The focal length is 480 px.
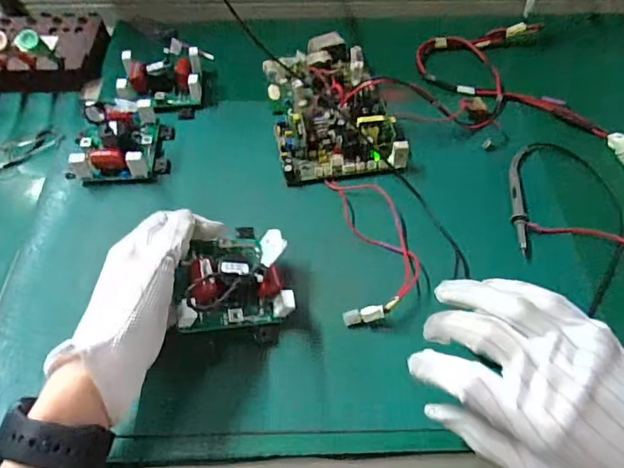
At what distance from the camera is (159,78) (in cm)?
52.2

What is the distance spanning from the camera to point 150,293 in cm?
29.4

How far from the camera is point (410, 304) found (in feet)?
1.274

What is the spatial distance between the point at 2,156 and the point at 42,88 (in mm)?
107

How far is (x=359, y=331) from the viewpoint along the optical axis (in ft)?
1.262

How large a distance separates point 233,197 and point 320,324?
0.154 m

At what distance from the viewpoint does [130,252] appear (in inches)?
12.60

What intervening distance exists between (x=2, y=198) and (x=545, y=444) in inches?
19.39

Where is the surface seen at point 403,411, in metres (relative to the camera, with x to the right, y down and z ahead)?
(0.065, 0.127, 0.344)

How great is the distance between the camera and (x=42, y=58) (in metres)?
0.528

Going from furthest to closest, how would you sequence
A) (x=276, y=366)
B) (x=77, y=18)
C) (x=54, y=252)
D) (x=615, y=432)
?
(x=77, y=18) > (x=54, y=252) > (x=276, y=366) > (x=615, y=432)

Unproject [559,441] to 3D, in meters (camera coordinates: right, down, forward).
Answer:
(0.125, 0.105, 0.242)

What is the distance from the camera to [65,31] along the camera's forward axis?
58.7 cm

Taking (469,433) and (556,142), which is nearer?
(469,433)

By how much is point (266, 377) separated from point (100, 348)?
13.6cm

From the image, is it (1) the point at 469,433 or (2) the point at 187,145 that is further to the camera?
(2) the point at 187,145

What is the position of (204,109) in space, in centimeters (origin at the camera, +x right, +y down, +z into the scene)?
(-12.0, -13.9, 53.6)

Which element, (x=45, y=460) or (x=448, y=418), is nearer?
(x=45, y=460)

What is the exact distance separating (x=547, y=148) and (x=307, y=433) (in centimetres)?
37.6

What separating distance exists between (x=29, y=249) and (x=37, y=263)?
2.1 centimetres

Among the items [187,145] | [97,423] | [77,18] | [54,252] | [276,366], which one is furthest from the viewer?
[77,18]

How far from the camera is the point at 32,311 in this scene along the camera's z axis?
0.389m

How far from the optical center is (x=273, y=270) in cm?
36.4
